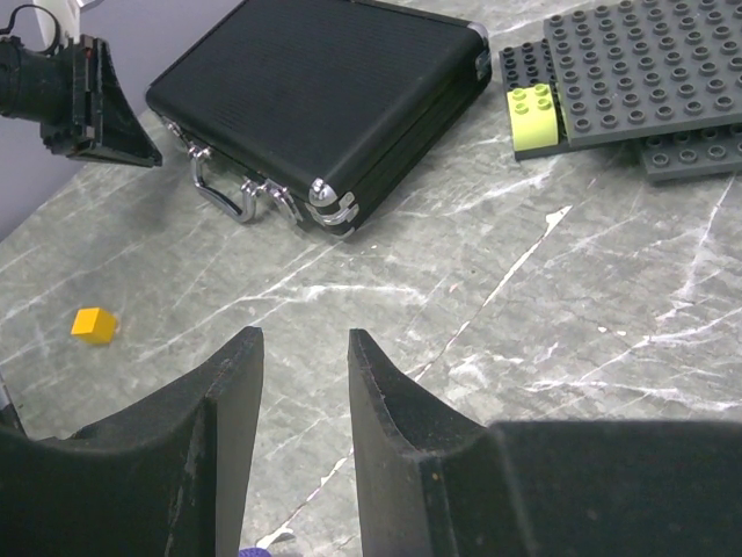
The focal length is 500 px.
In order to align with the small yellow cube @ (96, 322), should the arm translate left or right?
left

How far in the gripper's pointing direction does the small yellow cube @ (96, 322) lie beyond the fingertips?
17.4 cm

